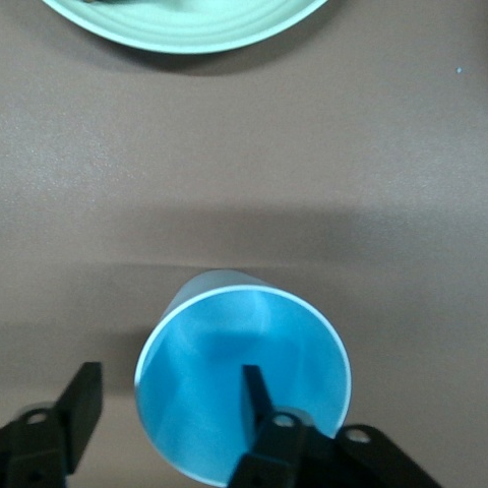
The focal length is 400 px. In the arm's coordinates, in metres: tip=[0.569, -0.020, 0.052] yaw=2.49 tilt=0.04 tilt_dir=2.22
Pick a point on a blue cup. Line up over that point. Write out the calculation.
Blue cup: at (227, 320)
Where the gripper would land: (170, 395)
Gap right in the image: about 0.031 m
Gap up in the image: about 0.016 m
Image right, in the arm's axes = (cos(yaw), sin(yaw)) = (cos(2.49), sin(2.49)) = (-0.795, 0.606)
Image up, in the arm's axes = (-sin(yaw), cos(yaw)) = (-0.606, -0.795)
Move = gap right * image right + gap up * image up = 0.031 * (-0.795, 0.606) + 0.016 * (-0.606, -0.795) = (-0.034, 0.006) m
Target = tip + move = (0.569, -0.020) + (-0.034, 0.006) = (0.535, -0.014) m
Length of the move = sqrt((-0.034)^2 + 0.006^2) = 0.035 m
Lined up before the move (within 0.02 m)? 0.035 >= 0.02, so no
